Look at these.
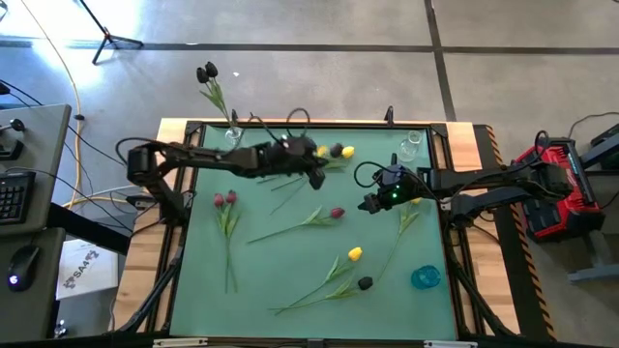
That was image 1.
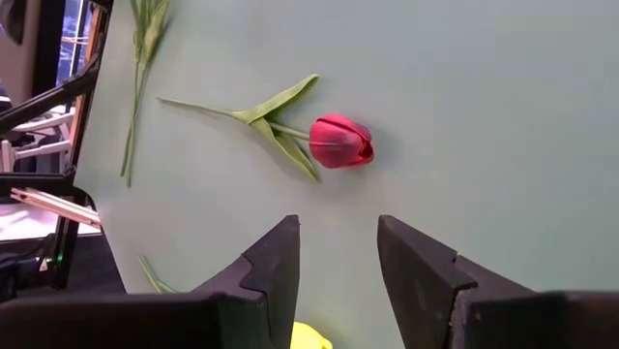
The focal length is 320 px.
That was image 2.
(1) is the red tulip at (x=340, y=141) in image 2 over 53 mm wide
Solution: No.
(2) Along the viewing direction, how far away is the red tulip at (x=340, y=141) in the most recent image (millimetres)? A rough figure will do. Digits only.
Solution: 187
